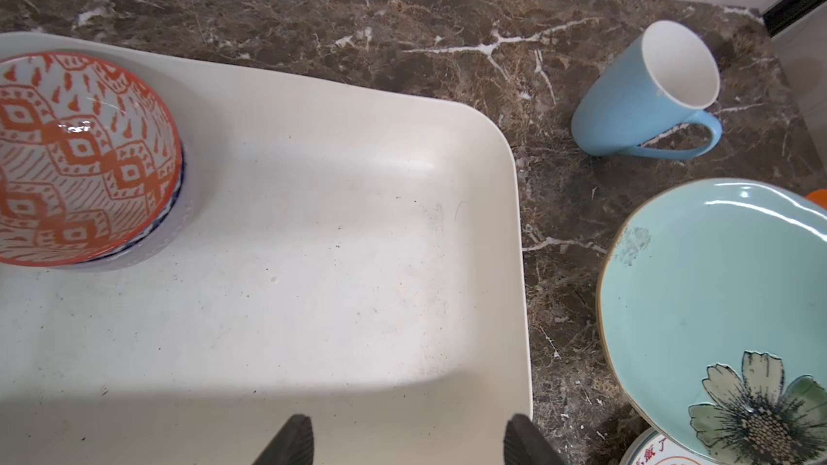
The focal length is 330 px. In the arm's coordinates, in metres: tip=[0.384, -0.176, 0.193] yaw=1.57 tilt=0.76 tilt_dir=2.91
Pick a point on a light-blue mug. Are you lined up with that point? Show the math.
Light-blue mug: pixel (655, 90)
Going straight down, the gripper lands at: (356, 377)
Gap right in the picture ≈ 0.234 m
Gap up in the picture ≈ 0.216 m
Picture right, in the arm's axes = (cos(yaw), sin(yaw)) = (cos(1.57), sin(1.57)) = (0.001, 1.000)
Picture up, in the arm's axes = (-sin(yaw), cos(yaw)) = (-1.000, 0.001)
Move = gap right × picture right + gap up × picture up = 0.234 × (0.001, 1.000) + 0.216 × (-1.000, 0.001) = (-0.216, 0.234) m
Target = tip + move = (0.384, -0.176) + (-0.216, 0.234) = (0.168, 0.058) m
Length of the move = √((-0.216)² + 0.234²) = 0.318 m
Lined up (within 0.02 m)? 0.318 ≥ 0.02, so no
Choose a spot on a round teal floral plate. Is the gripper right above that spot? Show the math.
Round teal floral plate: pixel (739, 278)
Going straight down, the gripper lands at: (356, 377)
Gap right in the picture ≈ 0.286 m
Gap up in the picture ≈ 0.069 m
Picture right, in the arm's axes = (cos(yaw), sin(yaw)) = (cos(1.57), sin(1.57)) = (0.001, 1.000)
Picture up, in the arm's axes = (-sin(yaw), cos(yaw)) = (-1.000, 0.001)
Move = gap right × picture right + gap up × picture up = 0.286 × (0.001, 1.000) + 0.069 × (-1.000, 0.001) = (-0.069, 0.286) m
Target = tip + move = (0.384, -0.176) + (-0.069, 0.286) = (0.315, 0.110) m
Length of the move = √((-0.069)² + 0.286²) = 0.294 m
Lined up (within 0.02 m)? 0.294 ≥ 0.02, so no
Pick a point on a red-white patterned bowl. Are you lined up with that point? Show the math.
Red-white patterned bowl: pixel (64, 150)
Going straight down, the gripper lands at: (356, 377)
Gap right in the picture ≈ -0.198 m
Gap up in the picture ≈ 0.140 m
Picture right, in the arm's axes = (cos(yaw), sin(yaw)) = (cos(1.57), sin(1.57)) = (0.001, 1.000)
Picture up, in the arm's axes = (-sin(yaw), cos(yaw)) = (-1.000, 0.001)
Move = gap right × picture right + gap up × picture up = -0.198 × (0.001, 1.000) + 0.140 × (-1.000, 0.001) = (-0.140, -0.198) m
Target = tip + move = (0.384, -0.176) + (-0.140, -0.198) = (0.244, -0.374) m
Length of the move = √((-0.140)² + (-0.198)²) = 0.242 m
Lined up (within 0.02 m)? 0.242 ≥ 0.02, so no
